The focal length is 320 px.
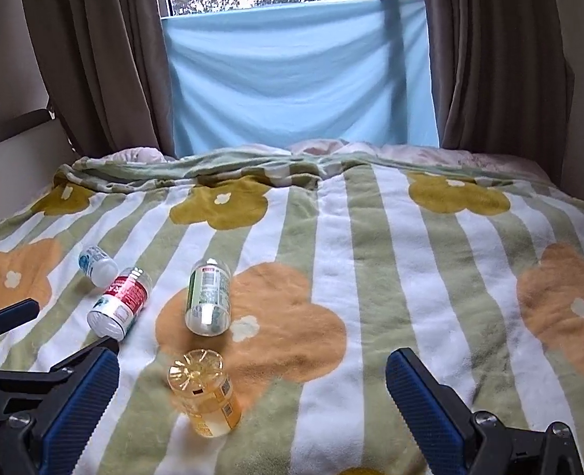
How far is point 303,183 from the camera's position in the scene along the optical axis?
31.23 inches

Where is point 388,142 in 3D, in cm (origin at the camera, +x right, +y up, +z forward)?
(40.7, 39.6, 124.0)

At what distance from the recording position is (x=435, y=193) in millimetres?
648

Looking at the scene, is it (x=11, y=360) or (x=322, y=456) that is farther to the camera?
(x=11, y=360)

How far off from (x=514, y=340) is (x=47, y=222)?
105.7 cm

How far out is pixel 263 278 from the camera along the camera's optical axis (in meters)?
0.53

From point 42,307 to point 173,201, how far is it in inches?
16.93

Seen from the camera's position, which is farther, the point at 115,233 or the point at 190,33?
the point at 190,33

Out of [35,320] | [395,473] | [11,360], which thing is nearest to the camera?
[395,473]

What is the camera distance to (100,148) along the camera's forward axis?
1.16 metres

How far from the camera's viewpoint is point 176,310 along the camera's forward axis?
0.46 meters

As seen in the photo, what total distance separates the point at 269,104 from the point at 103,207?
2.510 ft

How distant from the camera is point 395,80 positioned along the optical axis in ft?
3.65

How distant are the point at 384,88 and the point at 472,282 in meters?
0.95

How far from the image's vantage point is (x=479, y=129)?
3.230 ft

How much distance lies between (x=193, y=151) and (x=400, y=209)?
3.398 ft

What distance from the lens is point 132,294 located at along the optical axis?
17.23 inches

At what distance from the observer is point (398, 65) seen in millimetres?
1076

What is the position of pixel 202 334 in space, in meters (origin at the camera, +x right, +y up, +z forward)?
(-0.124, -0.135, 0.417)

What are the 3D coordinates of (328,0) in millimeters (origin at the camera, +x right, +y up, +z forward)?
(179, 934, 992)

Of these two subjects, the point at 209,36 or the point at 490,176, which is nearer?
the point at 490,176

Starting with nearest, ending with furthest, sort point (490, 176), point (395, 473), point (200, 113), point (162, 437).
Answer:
point (395, 473), point (162, 437), point (490, 176), point (200, 113)

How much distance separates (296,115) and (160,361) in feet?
3.58
